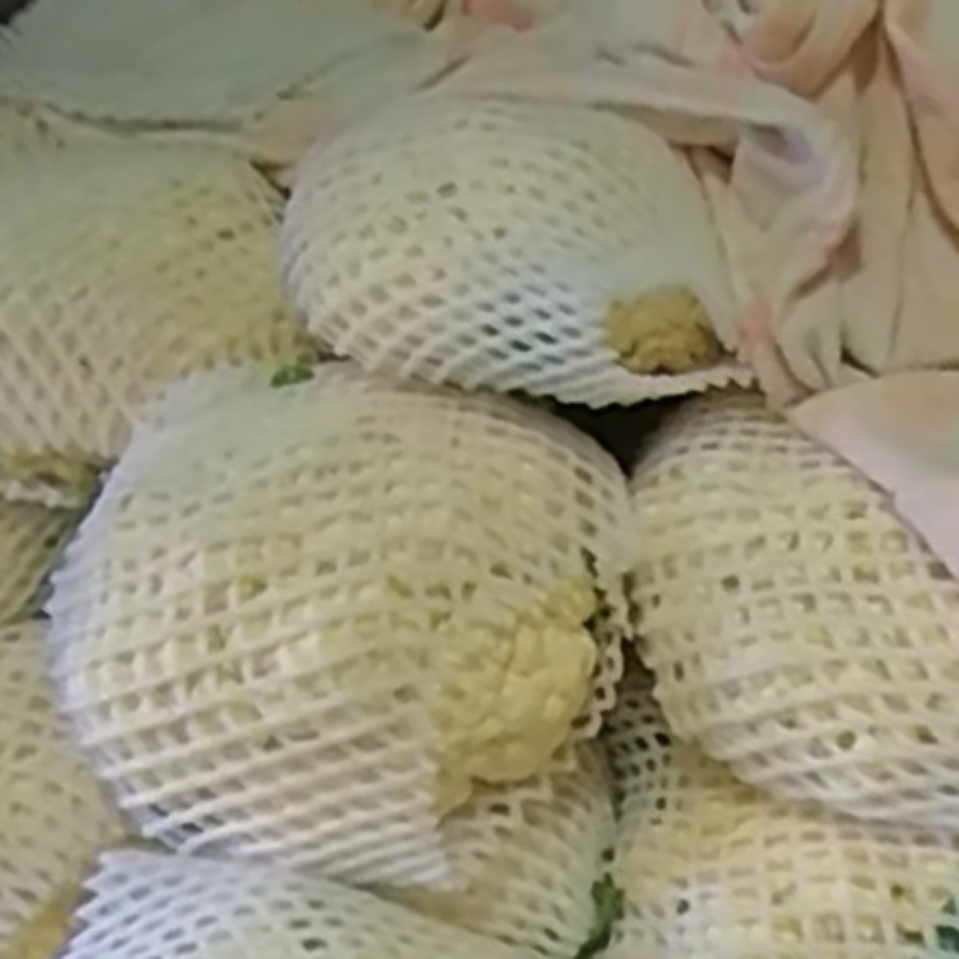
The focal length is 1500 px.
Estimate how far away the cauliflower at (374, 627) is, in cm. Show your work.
Opposite edges: (50, 623), (624, 623)
True size ≈ 20.9 cm
Apparent size = 624 - 50 = 574 px
Distance from the camera = focal length · true size / apparent size = 1500 · 20.9 / 574 = 54.6 cm
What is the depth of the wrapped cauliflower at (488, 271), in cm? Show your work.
Opposite edges: (279, 231), (727, 271)
True size ≈ 17.0 cm
Apparent size = √((727 - 279)² + (271 - 231)²) = 450 px
Distance from the camera = focal length · true size / apparent size = 1500 · 17.0 / 450 = 56.7 cm
